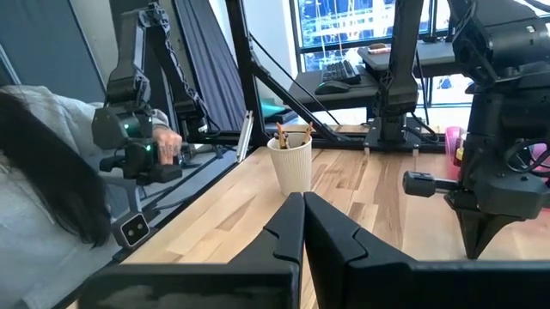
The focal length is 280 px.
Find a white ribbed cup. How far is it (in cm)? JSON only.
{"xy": [290, 159], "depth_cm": 49.3}
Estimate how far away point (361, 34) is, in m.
3.357
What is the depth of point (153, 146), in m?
0.514
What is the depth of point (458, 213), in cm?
33.9
